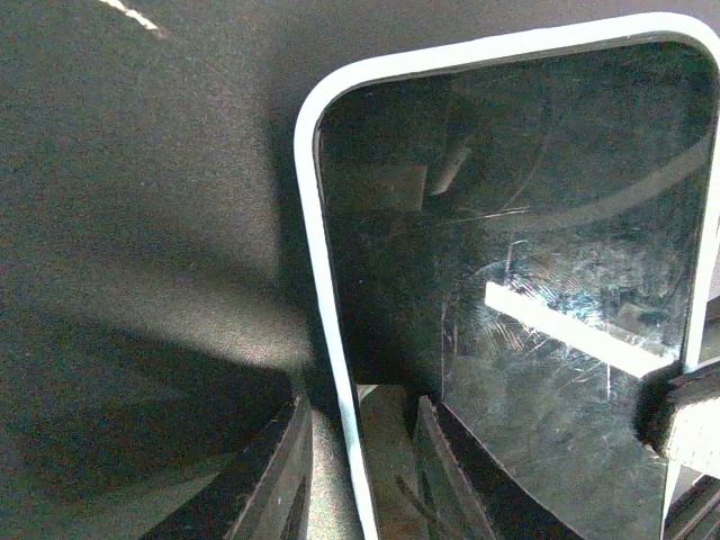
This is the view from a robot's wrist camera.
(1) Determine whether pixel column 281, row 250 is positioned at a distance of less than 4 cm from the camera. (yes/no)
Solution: No.
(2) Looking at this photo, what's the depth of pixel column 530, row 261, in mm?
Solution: Approx. 107 mm.
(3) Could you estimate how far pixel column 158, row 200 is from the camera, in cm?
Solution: Approx. 7.1 cm.
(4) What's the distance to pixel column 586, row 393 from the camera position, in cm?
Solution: Approx. 12.6 cm.
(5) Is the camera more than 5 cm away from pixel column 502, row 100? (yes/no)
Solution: Yes.
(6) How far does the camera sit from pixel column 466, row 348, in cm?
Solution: Approx. 10.8 cm.
